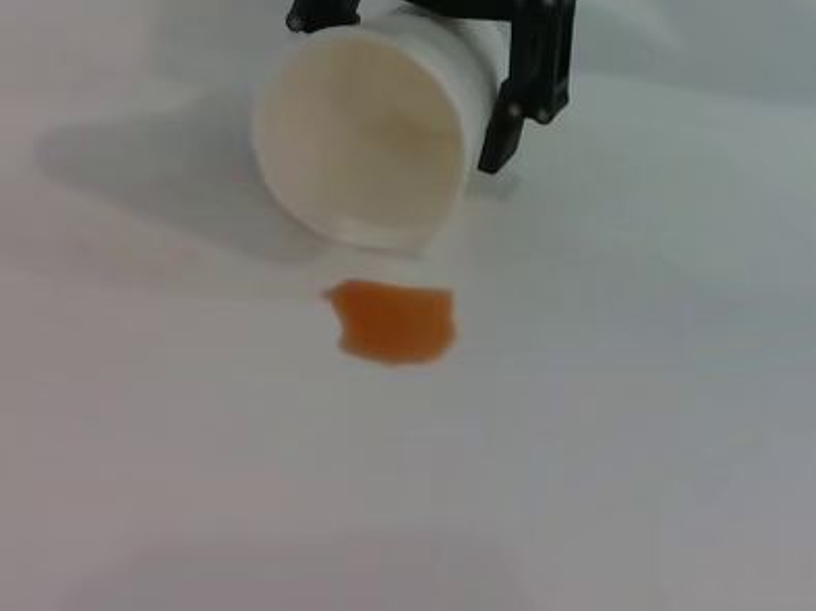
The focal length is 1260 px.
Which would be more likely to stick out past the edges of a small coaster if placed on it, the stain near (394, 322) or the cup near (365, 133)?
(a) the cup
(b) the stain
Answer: (a) the cup
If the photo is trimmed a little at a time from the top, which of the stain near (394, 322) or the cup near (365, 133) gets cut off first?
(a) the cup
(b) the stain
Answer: (a) the cup
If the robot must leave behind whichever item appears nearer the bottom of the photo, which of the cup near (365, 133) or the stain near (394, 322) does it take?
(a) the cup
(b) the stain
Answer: (a) the cup
